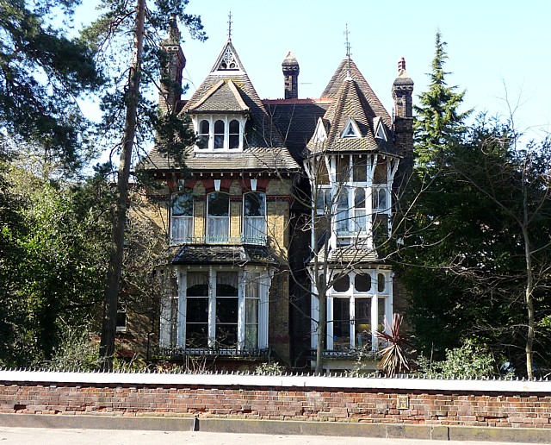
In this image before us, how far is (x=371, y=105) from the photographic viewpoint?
2642 centimetres

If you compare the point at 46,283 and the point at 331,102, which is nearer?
the point at 46,283

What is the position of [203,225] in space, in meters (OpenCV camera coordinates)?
(-2.59, 0.11, 23.47)

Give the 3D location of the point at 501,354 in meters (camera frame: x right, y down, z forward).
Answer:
(6.19, 3.60, 17.83)

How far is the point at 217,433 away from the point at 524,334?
9.56m

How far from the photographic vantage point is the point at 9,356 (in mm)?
18031

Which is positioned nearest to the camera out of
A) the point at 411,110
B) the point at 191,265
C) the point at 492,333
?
the point at 492,333

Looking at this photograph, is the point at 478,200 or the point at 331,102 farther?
the point at 331,102

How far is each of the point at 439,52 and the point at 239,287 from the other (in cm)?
2324

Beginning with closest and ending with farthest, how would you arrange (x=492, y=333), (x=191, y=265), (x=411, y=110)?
(x=492, y=333) → (x=191, y=265) → (x=411, y=110)

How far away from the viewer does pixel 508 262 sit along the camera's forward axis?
17.6 metres

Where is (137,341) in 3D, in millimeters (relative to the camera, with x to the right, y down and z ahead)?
(-4918, 4213, 23156)

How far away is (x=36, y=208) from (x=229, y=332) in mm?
7495

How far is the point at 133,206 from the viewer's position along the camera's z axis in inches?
911

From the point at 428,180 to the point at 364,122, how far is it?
5.55 meters

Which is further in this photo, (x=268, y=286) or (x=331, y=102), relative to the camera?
(x=331, y=102)

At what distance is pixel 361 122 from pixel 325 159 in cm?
210

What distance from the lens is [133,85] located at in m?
18.9

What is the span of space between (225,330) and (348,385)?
1064cm

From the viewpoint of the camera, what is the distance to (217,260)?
71.3 ft

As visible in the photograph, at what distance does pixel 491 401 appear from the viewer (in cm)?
1155

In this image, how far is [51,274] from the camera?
2047 cm

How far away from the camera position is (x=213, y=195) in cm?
2386
